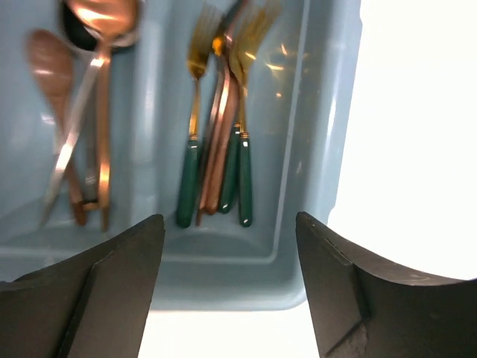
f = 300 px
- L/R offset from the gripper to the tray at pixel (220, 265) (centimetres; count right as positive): -1.0
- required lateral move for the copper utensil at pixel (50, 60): left
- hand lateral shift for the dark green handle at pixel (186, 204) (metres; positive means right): -0.043
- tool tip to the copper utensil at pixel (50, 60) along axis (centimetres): 13.3
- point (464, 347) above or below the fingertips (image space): below
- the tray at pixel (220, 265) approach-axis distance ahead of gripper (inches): 0.8
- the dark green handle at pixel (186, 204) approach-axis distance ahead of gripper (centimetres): 7.7
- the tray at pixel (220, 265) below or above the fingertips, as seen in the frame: below
